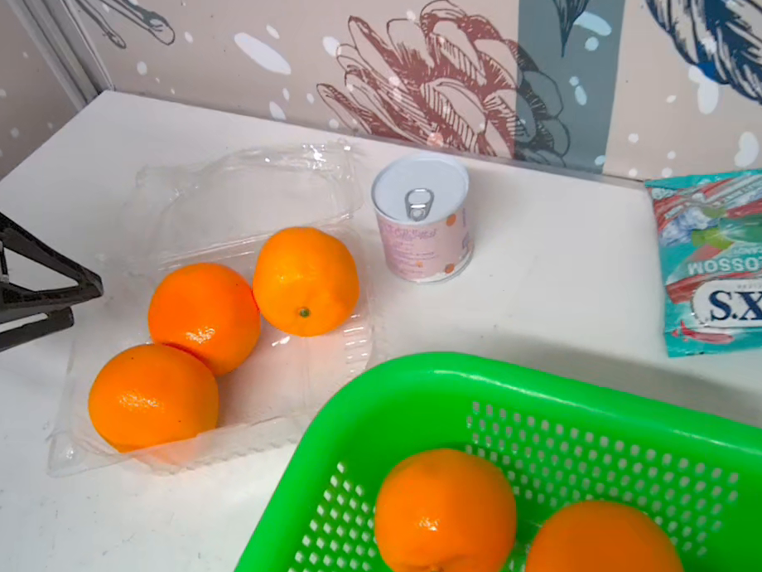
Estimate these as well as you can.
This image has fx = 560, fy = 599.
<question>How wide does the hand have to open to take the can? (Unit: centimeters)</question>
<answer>It measures about 6.5 cm.</answer>
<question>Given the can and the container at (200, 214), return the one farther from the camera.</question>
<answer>the container</answer>
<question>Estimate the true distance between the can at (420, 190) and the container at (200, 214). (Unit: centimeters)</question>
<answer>Somewhere around 23.7 cm.</answer>
